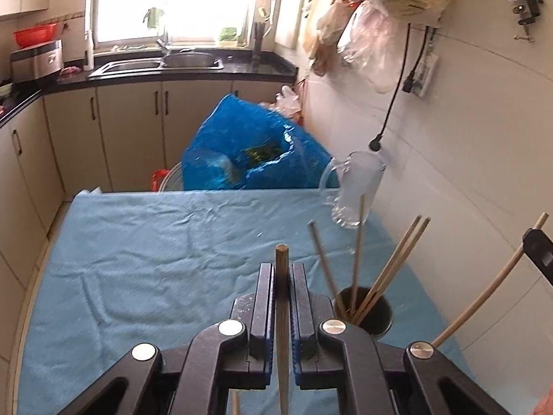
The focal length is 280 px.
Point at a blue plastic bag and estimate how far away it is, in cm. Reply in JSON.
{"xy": [240, 132], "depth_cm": 85.4}
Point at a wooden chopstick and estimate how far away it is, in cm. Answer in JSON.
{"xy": [513, 261], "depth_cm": 13.6}
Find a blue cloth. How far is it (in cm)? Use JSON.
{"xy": [138, 267], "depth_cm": 42.9}
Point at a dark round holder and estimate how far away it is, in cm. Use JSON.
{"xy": [377, 321], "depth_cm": 33.8}
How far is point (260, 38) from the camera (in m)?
1.657
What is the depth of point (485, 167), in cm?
45.1
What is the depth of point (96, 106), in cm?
120.5
